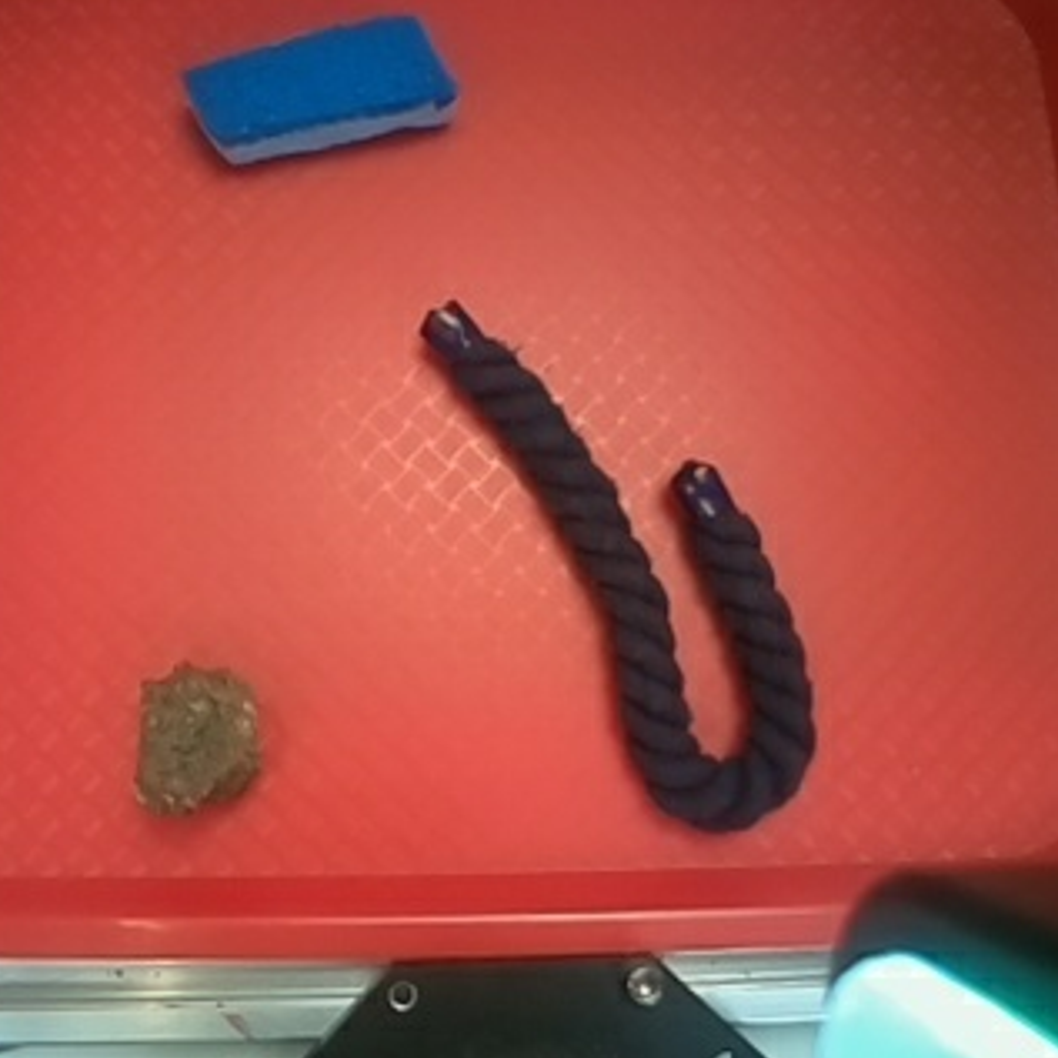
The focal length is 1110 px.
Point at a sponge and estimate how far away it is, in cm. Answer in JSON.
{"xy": [322, 85], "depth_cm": 30.6}
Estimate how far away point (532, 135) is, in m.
0.32
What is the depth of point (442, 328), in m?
0.30
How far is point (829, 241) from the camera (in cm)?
31.7
